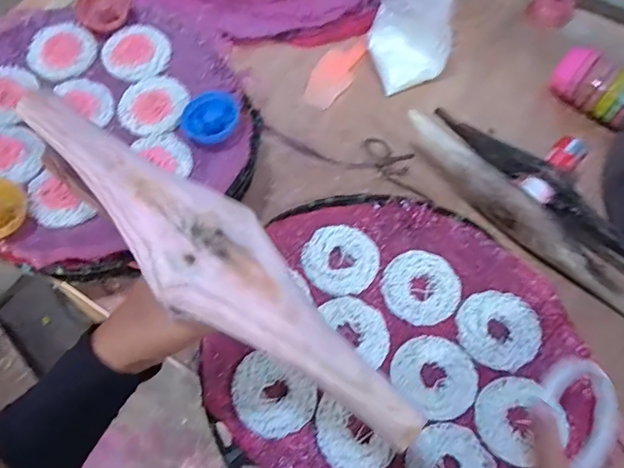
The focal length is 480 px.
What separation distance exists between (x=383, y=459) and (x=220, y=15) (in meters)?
0.581

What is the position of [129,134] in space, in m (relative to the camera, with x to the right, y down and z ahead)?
(-0.201, -0.109, 0.518)

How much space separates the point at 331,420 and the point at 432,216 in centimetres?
25.0

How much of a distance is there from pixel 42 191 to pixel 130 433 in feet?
3.406

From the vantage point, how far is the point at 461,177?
1.823 ft

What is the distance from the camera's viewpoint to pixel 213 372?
467 mm

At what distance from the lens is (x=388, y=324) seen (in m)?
0.507

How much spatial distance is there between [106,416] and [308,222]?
0.935ft

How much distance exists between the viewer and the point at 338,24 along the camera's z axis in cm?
70.8

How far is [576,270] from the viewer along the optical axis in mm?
539

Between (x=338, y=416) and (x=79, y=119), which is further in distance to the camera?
(x=338, y=416)

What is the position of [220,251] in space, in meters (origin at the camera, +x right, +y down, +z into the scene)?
(-0.050, 0.010, 0.260)

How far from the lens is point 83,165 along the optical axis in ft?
0.885

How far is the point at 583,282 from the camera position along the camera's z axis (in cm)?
53.9

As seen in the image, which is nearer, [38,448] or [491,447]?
[38,448]

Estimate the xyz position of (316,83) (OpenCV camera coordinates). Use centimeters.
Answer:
(0.6, -20.5, 65.6)

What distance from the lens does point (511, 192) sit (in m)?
0.530

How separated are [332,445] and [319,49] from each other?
0.514 meters

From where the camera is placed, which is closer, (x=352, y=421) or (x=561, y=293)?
(x=352, y=421)

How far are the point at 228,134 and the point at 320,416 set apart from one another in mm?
303

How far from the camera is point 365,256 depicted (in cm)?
53.3

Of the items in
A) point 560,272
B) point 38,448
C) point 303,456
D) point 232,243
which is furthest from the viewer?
point 560,272

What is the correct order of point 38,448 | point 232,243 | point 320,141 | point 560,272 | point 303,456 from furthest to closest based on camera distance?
point 320,141, point 560,272, point 303,456, point 38,448, point 232,243
